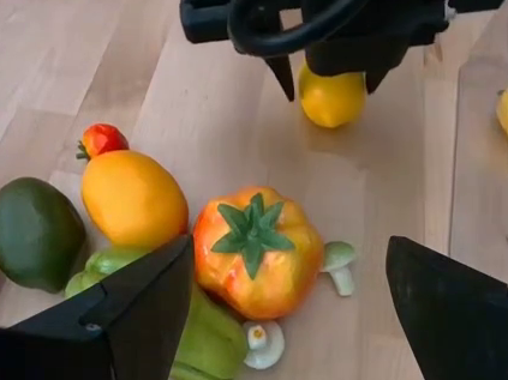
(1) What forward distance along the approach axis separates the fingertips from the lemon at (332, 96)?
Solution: 19.6 cm
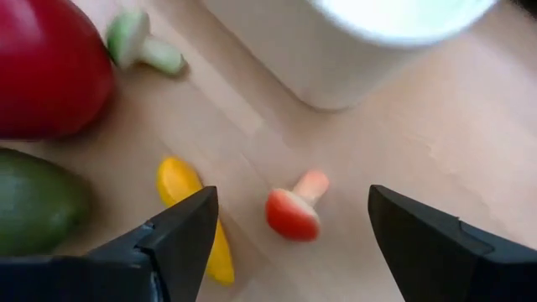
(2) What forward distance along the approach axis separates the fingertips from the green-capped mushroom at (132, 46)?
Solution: 4.2 cm
